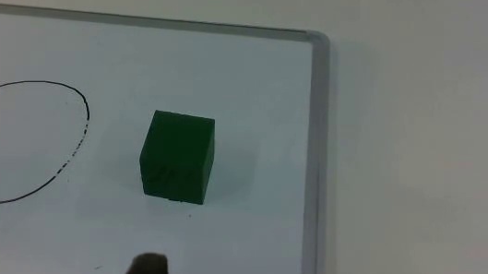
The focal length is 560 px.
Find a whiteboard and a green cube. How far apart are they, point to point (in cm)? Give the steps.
Whiteboard: pixel (19, 272), depth ≈ 40.3 cm
Green cube: pixel (179, 147), depth ≈ 41.0 cm
Offset in the image plane ≈ 14.4 cm
Depth offset = 41.0 − 40.3 = 0.7 cm
Distance = √(offset in the image plane² + depth offset²) = √(14.4² + 0.7²) = 14.4 cm
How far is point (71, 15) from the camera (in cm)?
60.3
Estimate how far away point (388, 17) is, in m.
0.590
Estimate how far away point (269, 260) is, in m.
0.403
